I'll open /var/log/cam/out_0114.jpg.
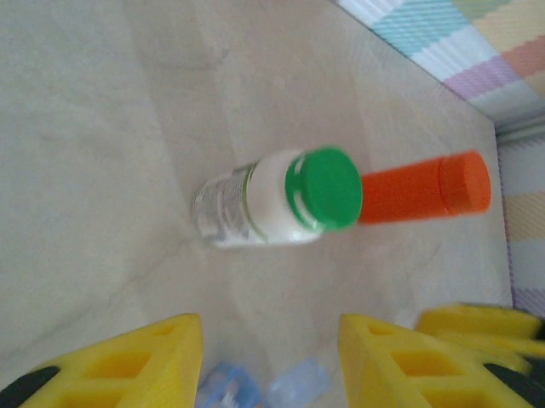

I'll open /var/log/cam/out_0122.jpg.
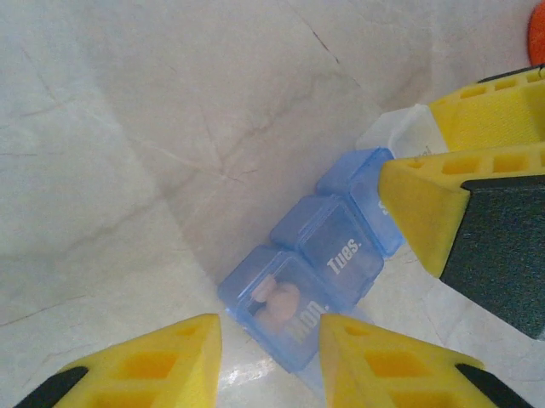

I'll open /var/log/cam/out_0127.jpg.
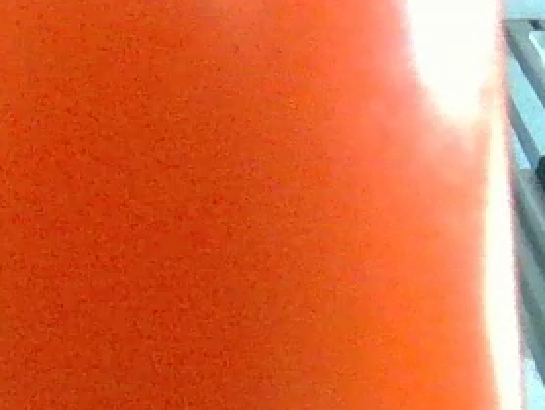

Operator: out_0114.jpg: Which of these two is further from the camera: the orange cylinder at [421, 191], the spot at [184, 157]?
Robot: The orange cylinder at [421, 191].
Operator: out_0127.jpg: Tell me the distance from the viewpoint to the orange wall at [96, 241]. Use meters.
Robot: 0.048 meters.
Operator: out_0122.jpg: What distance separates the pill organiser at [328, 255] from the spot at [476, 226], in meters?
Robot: 0.047 meters.
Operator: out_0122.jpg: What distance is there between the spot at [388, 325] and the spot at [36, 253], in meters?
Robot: 0.158 meters.
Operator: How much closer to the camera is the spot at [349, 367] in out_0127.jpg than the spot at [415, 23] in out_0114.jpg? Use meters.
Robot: 0.340 meters.
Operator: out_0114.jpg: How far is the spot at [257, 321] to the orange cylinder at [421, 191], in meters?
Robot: 0.166 meters.
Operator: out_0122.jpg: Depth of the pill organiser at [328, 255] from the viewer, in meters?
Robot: 0.120 meters.
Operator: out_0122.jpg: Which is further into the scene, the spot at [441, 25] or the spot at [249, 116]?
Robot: The spot at [441, 25].
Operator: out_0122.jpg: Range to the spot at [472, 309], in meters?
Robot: 0.211 meters.
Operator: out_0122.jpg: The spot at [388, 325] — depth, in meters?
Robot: 0.173 meters.
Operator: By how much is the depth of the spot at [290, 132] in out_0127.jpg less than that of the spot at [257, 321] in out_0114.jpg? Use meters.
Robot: 0.194 meters.
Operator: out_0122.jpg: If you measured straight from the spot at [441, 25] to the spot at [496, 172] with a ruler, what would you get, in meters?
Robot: 0.122 meters.
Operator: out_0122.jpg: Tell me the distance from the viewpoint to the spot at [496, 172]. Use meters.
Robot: 0.090 meters.
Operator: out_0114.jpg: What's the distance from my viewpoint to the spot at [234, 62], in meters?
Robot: 0.265 meters.
